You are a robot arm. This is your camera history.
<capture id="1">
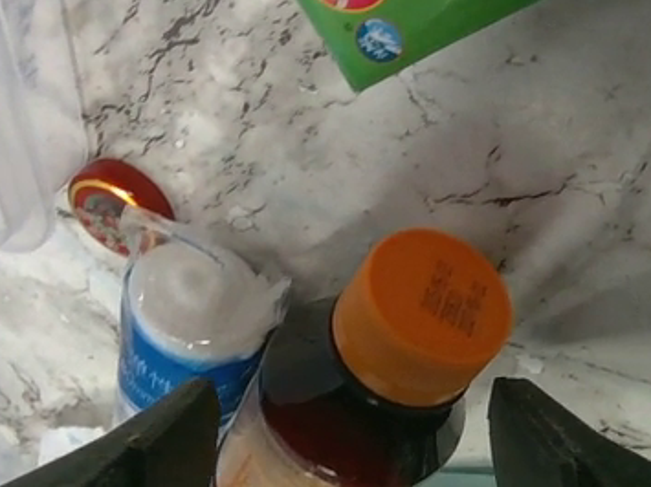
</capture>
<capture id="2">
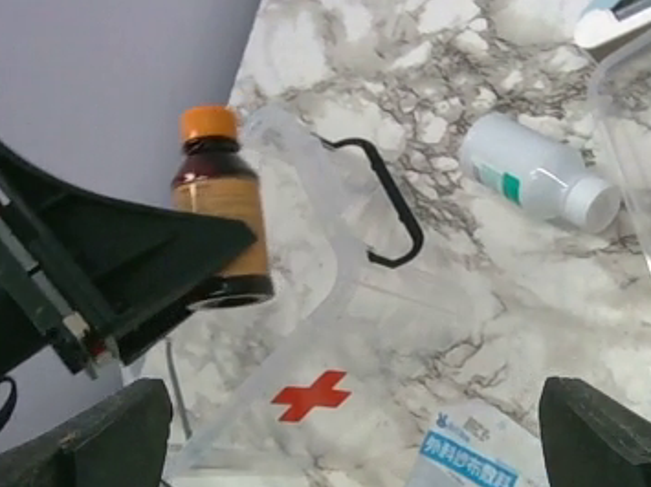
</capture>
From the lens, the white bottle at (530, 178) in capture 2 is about 0.40 meters away.
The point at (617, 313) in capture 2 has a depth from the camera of 0.39 meters.
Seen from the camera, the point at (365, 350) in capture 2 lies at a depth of 0.45 meters.
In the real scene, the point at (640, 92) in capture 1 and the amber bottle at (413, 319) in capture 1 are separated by 0.05 meters, point to point.
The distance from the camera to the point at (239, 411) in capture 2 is 0.44 meters.
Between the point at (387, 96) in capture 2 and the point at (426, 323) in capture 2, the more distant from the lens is the point at (387, 96) in capture 2.
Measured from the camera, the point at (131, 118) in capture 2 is 0.73 meters away.
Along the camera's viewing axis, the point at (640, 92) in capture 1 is 0.11 meters out.
